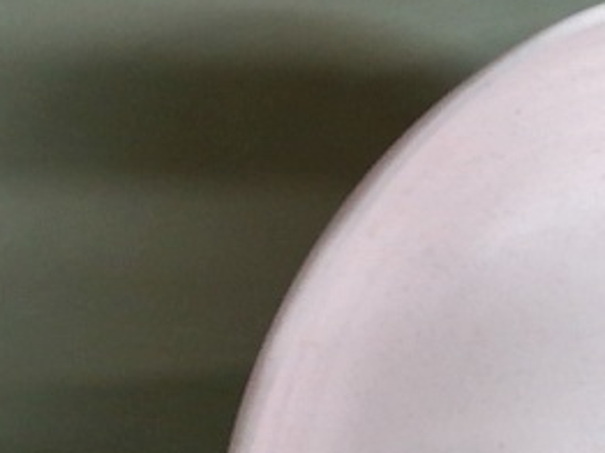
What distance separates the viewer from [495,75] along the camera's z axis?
156mm

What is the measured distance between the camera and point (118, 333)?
9.16 inches

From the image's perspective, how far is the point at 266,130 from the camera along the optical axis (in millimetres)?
235

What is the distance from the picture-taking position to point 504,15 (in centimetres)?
25.0

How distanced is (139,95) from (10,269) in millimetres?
54

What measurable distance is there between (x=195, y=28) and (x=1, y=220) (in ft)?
0.221

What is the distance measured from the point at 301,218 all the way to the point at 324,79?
3.7 centimetres

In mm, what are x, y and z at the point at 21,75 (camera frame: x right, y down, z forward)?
(-67, -36, 213)

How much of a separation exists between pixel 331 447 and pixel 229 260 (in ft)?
0.270

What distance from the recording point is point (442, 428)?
6.94 inches

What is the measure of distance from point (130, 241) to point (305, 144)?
0.173ft

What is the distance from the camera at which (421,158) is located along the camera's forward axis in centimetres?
16.2

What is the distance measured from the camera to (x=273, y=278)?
244mm

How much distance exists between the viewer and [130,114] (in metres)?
0.223

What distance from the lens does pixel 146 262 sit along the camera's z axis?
231 millimetres

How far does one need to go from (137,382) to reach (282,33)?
99 mm

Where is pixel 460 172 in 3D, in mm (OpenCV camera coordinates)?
(29, -10, 165)

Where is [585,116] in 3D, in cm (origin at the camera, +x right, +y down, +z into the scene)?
(5.3, -2.0, 17.0)
